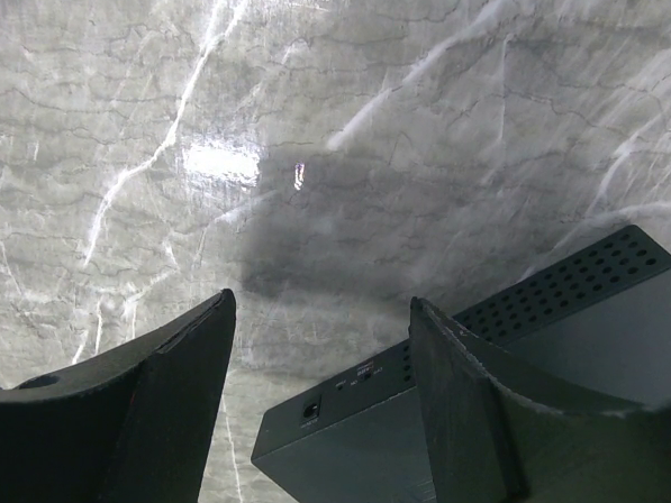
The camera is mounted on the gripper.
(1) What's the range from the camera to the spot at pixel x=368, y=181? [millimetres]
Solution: 138 millimetres or so.
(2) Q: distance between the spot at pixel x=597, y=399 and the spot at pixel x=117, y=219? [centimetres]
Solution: That's roughly 14.9 centimetres.
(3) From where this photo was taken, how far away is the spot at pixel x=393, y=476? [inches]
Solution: It's 6.5 inches away.
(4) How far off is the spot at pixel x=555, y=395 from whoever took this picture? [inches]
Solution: Approximately 2.7 inches.
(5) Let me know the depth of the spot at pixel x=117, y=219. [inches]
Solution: About 6.0 inches.
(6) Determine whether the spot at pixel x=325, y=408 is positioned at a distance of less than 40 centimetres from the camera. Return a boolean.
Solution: True
